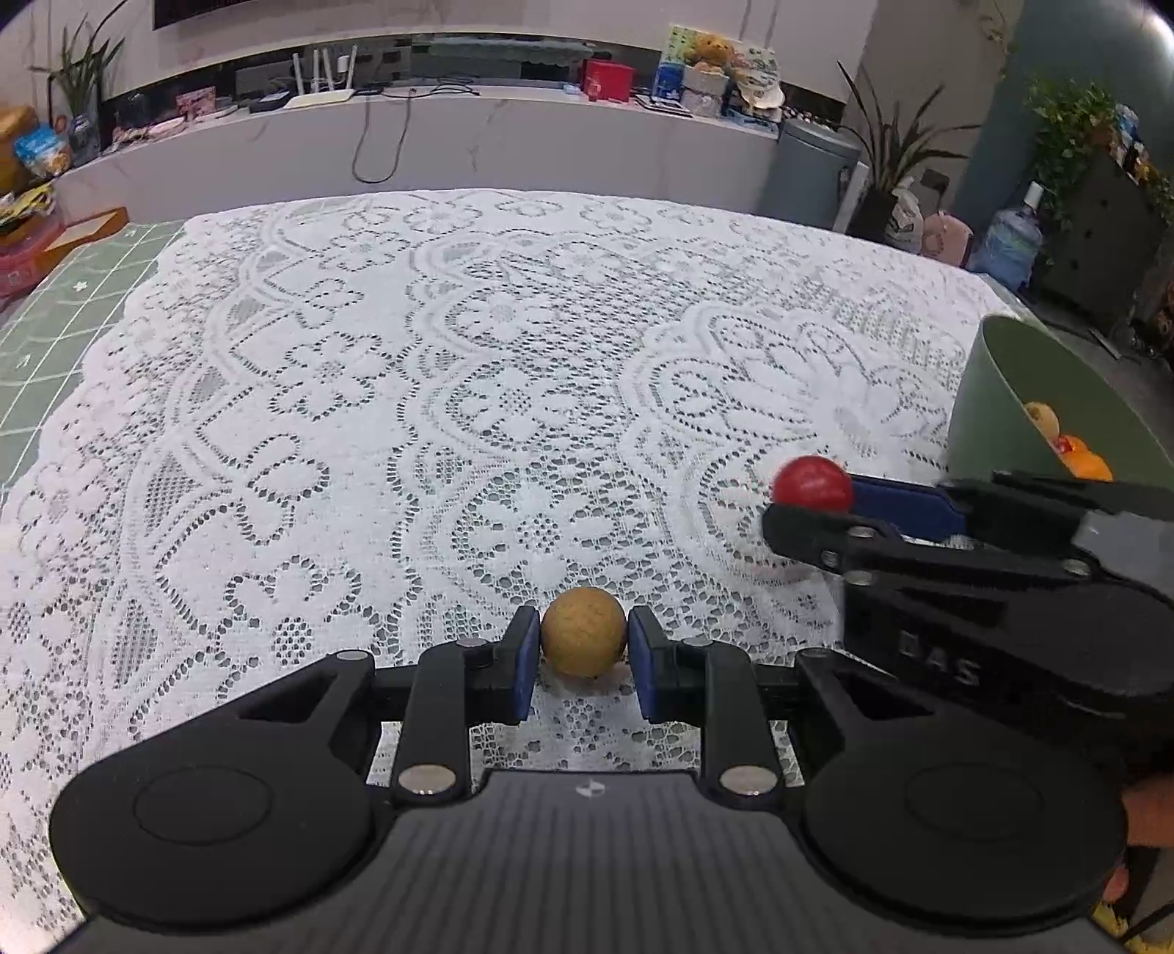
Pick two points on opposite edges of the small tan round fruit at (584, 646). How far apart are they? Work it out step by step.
True size ≈ 2.7 cm
Edges: (584, 586), (584, 681)
Size in pixels = 681 − 586 = 95 px
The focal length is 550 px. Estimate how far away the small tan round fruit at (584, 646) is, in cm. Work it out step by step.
Depth = focal length × true size / size in pixels = 550 × 2.7 / 95 = 15.6 cm
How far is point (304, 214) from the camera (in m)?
0.37
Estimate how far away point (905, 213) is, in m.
1.71
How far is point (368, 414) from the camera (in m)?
0.23
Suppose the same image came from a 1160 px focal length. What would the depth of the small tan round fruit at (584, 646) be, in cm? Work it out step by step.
Depth = focal length × true size / size in pixels = 1160 × 2.7 / 95 = 33.0 cm
